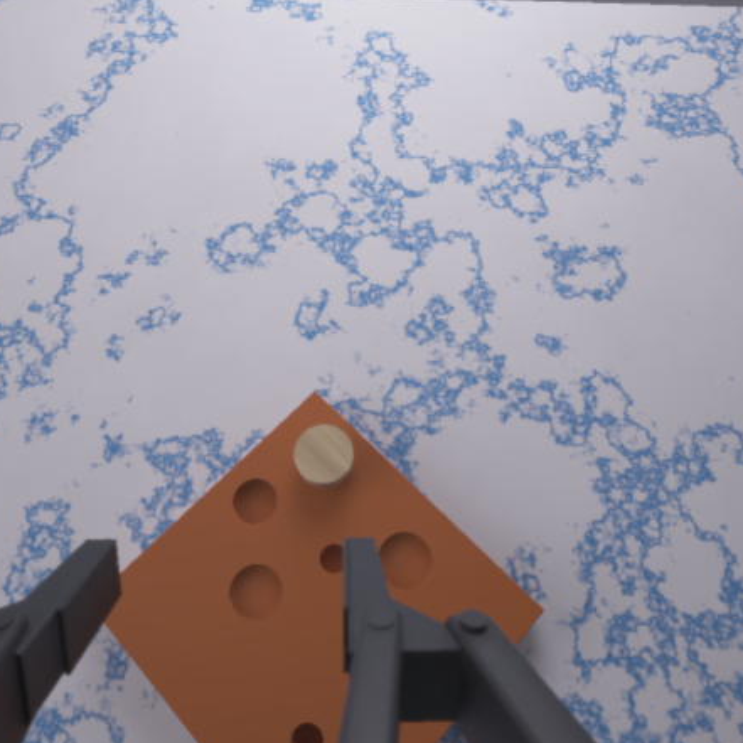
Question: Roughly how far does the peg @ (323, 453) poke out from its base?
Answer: Approximately 1.4 cm

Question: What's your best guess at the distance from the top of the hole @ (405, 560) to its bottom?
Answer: Approximately 0.4 cm

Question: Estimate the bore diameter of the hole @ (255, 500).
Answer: Approximately 2.4 cm

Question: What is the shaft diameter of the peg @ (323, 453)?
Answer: Approximately 3.1 cm

